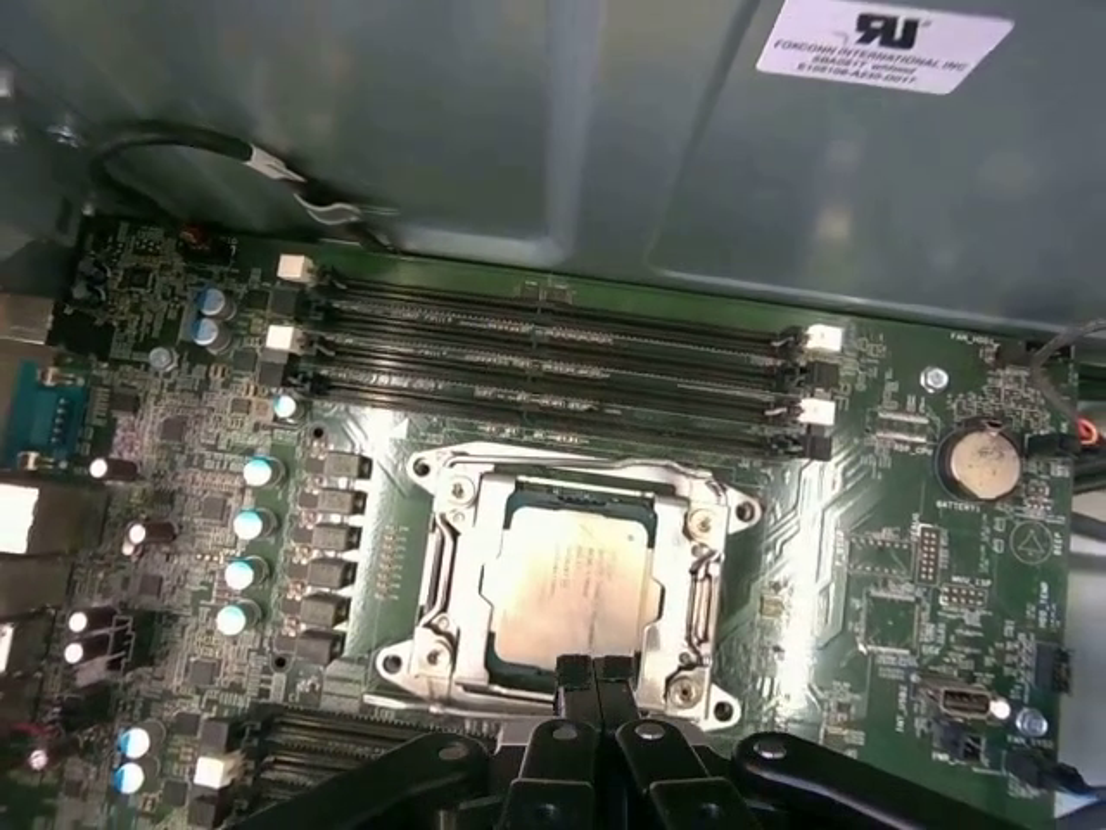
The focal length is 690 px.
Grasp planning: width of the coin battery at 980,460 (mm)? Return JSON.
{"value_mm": 24}
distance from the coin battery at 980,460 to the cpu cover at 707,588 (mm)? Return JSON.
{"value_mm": 87}
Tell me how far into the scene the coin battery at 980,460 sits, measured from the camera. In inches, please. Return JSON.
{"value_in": 7.7}
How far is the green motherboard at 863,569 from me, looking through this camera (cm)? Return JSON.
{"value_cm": 19.7}
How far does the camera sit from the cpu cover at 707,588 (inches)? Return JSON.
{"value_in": 7.5}
